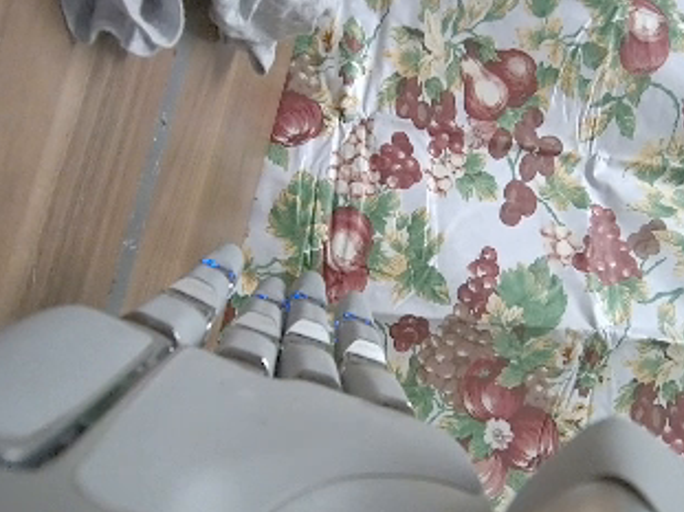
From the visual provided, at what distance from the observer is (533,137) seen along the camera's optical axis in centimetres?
55.2

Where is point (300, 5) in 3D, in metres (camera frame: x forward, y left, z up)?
(0.266, 0.021, 0.124)

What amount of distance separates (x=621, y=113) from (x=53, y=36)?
56.5 centimetres

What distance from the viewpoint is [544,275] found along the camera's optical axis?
51.7 centimetres

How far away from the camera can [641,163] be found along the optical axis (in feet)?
1.811

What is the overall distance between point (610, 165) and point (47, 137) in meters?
0.571

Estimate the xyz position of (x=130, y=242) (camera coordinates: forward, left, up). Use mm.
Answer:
(264, 107, 6)

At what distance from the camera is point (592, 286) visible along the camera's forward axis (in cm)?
51.7

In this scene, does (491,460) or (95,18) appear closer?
(95,18)

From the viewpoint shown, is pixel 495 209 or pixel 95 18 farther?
pixel 495 209

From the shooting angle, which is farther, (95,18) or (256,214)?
(256,214)

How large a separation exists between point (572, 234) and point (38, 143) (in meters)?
0.515

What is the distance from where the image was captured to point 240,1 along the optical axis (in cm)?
25.8

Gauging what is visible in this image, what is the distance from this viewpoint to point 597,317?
50.4cm

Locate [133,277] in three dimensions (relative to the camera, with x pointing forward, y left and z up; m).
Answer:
(0.276, 0.111, -0.011)

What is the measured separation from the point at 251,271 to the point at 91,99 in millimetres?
334

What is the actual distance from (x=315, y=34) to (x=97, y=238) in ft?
1.312

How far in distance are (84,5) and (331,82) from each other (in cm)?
39.7

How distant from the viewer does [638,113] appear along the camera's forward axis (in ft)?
1.753

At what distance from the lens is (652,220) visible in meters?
0.541

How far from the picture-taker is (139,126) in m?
0.244
